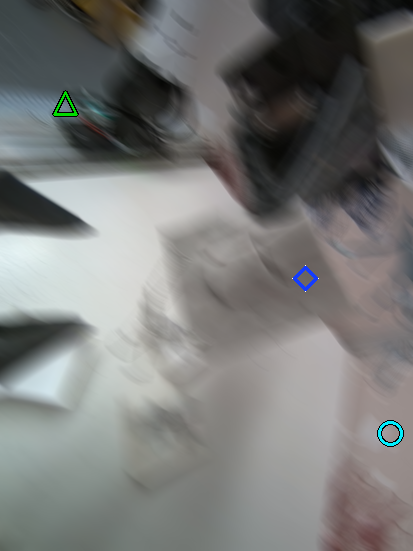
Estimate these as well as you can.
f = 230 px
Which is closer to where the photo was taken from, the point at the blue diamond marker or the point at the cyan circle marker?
point at the blue diamond marker
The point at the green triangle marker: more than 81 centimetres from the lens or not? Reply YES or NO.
NO.
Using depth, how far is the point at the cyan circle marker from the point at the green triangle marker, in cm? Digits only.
88.3
